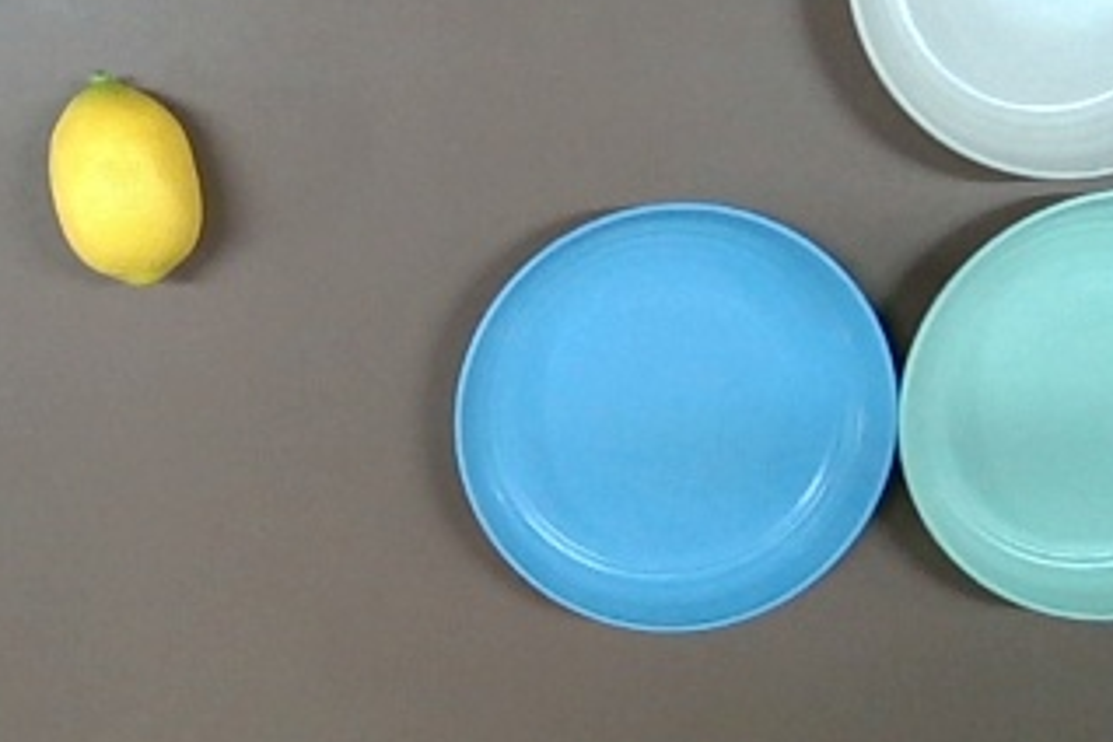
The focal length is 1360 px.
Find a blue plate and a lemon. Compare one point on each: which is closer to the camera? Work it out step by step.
Blue plate: at (677, 400), depth ~ 62.3 cm
Lemon: at (124, 162), depth ~ 55.1 cm
Depths: 55.1 < 62.3
Closer to the camera: lemon
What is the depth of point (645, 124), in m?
0.611
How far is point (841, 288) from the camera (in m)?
0.595
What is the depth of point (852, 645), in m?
0.644
